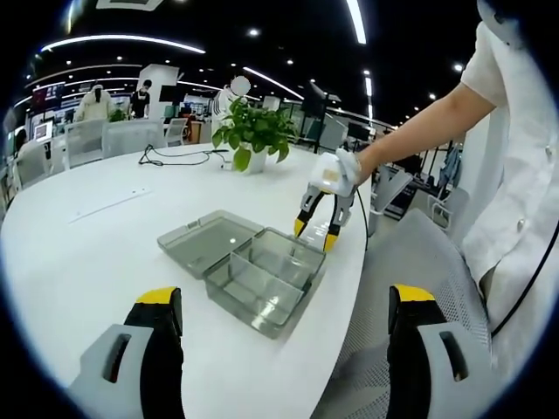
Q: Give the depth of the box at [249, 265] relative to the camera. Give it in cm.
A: Around 23.2 centimeters
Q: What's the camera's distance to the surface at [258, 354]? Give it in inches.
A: Around 6.3 inches
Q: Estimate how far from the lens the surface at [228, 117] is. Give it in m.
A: Around 0.668 meters
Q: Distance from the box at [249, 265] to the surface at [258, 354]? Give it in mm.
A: Around 118 millimeters
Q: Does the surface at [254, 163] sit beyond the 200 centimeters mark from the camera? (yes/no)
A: No
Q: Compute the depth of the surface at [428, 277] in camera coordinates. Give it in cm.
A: Around 19.5 centimeters
